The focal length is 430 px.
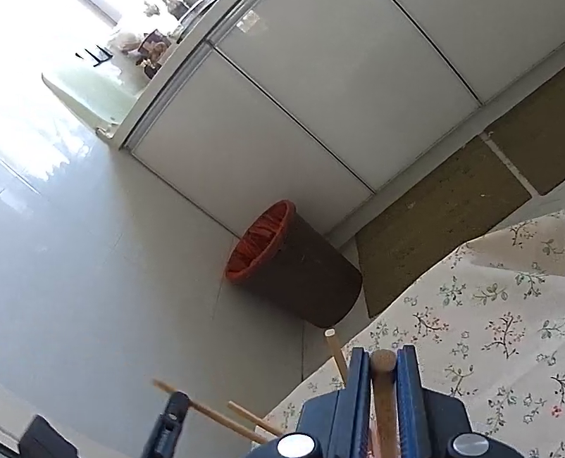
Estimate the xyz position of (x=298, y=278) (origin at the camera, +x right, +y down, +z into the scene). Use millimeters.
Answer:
(39, 123, 1087)

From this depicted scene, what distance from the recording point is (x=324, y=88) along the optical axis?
1.088m

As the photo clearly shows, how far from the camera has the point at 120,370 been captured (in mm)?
779

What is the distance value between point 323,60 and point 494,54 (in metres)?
0.455

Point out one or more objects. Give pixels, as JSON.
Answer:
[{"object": "round-ended wooden handle", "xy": [384, 409]}]

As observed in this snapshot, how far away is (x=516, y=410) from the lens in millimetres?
342

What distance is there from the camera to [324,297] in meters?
1.130

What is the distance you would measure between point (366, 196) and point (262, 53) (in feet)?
1.694

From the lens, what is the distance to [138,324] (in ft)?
2.908

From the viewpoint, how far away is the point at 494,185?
96.7 cm

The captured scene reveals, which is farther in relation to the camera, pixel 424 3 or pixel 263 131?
pixel 263 131

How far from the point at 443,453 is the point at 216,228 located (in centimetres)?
127.2

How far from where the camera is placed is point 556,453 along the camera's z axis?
0.914 feet

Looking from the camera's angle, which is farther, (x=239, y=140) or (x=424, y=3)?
(x=239, y=140)

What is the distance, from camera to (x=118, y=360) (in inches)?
31.09

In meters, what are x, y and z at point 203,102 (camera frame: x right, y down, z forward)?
(-0.224, -0.339, 1.132)

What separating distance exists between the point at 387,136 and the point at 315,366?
65.9 cm

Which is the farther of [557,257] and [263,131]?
[263,131]
